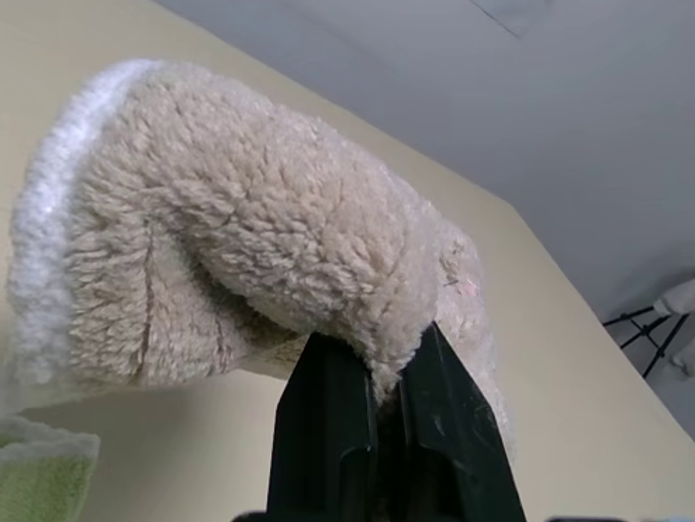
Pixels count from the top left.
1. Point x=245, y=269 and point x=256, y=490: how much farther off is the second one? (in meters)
about 0.233 m
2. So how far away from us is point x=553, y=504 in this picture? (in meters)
about 0.497 m
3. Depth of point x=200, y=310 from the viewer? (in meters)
about 0.093 m
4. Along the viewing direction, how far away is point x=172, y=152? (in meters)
about 0.079 m
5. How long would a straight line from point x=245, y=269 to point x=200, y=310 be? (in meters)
about 0.013 m
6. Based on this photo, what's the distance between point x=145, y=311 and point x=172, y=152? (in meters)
about 0.026 m
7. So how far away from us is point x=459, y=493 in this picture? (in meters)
about 0.069 m
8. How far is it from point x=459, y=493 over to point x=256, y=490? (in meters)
about 0.280 m
